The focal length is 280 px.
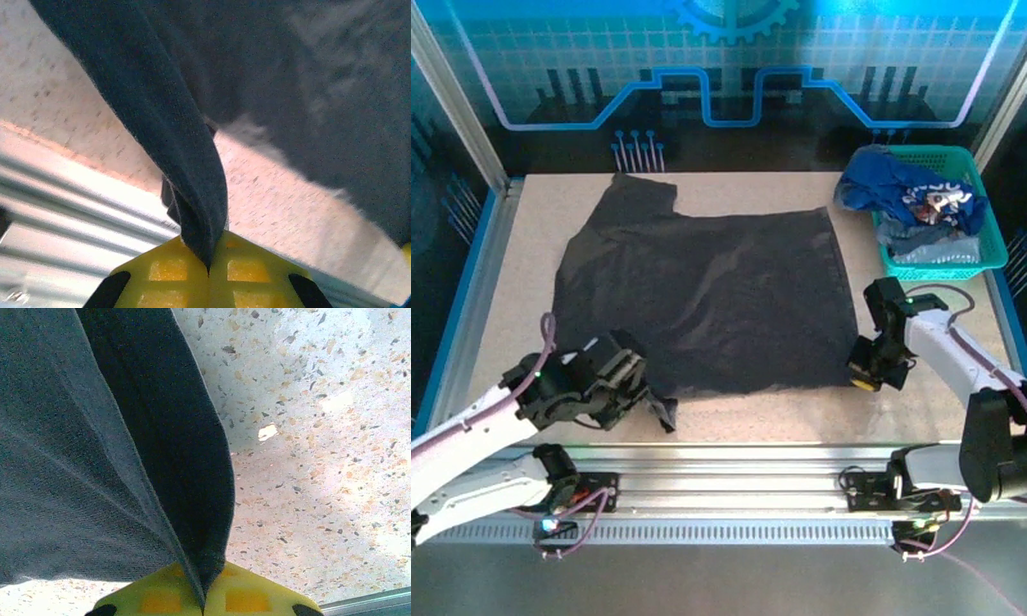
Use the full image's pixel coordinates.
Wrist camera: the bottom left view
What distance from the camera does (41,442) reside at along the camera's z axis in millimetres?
109

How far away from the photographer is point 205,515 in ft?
0.36

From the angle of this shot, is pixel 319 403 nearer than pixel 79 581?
Yes

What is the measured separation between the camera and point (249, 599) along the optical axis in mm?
70

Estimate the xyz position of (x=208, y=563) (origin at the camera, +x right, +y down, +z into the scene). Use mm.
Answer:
(1, 30, 83)

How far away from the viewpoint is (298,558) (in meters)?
0.15

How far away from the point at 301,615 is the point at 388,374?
87 mm

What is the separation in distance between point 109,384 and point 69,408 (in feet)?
0.07

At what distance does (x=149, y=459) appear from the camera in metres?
0.10

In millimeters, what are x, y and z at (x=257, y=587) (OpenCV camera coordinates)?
(13, 31, 70)

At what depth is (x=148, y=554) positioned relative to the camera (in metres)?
0.13

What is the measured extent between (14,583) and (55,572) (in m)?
0.04

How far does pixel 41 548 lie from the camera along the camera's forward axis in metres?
0.14

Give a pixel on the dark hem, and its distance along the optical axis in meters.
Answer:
(183, 480), 0.108 meters

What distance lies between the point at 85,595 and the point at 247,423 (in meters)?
0.16

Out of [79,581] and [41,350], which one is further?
[79,581]

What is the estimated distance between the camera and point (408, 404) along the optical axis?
0.10 meters

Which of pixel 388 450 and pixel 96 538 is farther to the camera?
pixel 96 538
